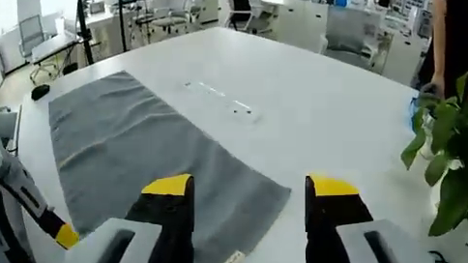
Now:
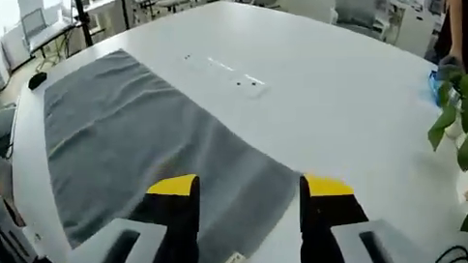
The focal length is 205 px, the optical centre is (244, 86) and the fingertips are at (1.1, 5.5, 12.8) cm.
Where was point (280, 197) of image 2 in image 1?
[272, 210]
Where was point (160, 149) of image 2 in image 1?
[166, 169]
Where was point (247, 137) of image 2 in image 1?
[243, 160]
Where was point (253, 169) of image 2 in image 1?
[248, 187]
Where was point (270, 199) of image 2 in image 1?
[263, 211]
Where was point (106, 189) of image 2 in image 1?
[119, 202]
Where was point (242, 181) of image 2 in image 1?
[238, 197]
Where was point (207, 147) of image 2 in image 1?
[209, 170]
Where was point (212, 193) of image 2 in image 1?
[210, 207]
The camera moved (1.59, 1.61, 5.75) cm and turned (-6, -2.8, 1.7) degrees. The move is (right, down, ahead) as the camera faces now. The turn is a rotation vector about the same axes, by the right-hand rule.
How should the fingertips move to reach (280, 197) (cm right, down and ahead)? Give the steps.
Match in image 1: (272, 210)
Lens distortion: too large to triangulate
Depth: about 23.8 cm
Right of the camera: about 4.8 cm
Down from the camera: about 14.6 cm
From the fingertips = (right, down, depth) - fingertips = (4.8, 14.6, 23.8) - (1.1, 5.5, 12.8) = (3.7, 9.1, 11.0) cm
If I closed now, would that point be between the fingertips? no
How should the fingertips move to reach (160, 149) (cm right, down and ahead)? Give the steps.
Match in image 1: (166, 169)
Lens distortion: large, but it mostly cancels out here
With the camera's turn undone = (166, 169) rotated by (6, 2.8, -1.7) degrees = (182, 146)
Shift in x = 182 - 160 = 22 px
Pixels from centre = 182 - 244 = -62 px
Depth = (focal length * move right - pixels from centre * move ahead) / shift = (205 * 1.59 - (-62) * 5.75) / 22 = (325.95 - (-356.5)) / 22 = 682.45 / 22 = 31.0 cm
Right of the camera: about -14.1 cm
Down from the camera: about 10.5 cm
From the fingertips = (right, down, depth) - fingertips = (-14.1, 10.5, 31.0) - (1.1, 5.5, 12.8) = (-15.2, 5.0, 18.2) cm
If I closed now, would that point be between the fingertips? no
